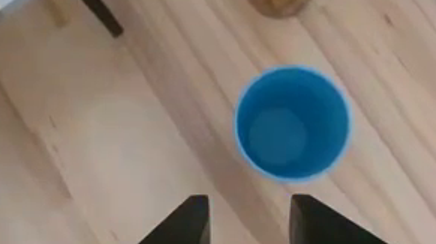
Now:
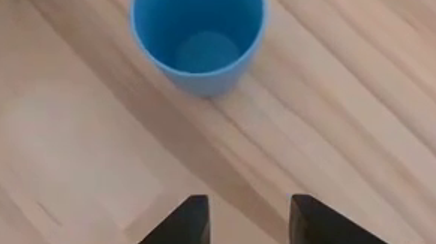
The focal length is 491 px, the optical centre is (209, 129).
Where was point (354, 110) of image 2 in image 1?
[397, 202]
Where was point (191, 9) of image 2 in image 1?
[274, 95]
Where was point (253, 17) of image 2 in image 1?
[333, 126]
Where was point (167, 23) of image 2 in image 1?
[252, 106]
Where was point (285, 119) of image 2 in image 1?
[336, 198]
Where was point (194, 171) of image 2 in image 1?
[249, 230]
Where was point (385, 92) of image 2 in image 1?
[428, 191]
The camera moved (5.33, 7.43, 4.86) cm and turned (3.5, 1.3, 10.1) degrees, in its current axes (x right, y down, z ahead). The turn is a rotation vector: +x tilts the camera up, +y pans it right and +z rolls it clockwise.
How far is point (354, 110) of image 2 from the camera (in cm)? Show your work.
Same point in image 1: (397, 202)
Lens distortion: small
Without the rotation = (397, 202) rotated by (-3.5, -1.3, -10.1) degrees = (398, 199)
Disparity in y = 199 - 110 = 89 px
Pixels from centre = 199 - 129 = 70 px
Depth = (focal length * move down - pixels from centre * move ahead) / disparity = (491 * 7.43 - 70 * 4.86) / 89 = (3648.13 - 340.2) / 89 = 3307.93 / 89 = 37.2 cm
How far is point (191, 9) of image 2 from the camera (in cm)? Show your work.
Same point in image 1: (274, 95)
Lens distortion: small
Without the rotation = (274, 95) rotated by (-3.5, -1.3, -10.1) degrees = (258, 115)
Disparity in y = 115 - 9 = 106 px
Pixels from centre = 115 - 129 = -14 px
Depth = (focal length * move down - pixels from centre * move ahead) / disparity = (491 * 7.43 - (-14) * 4.86) / 106 = (3648.13 - (-68.04)) / 106 = 3716.17 / 106 = 35.1 cm
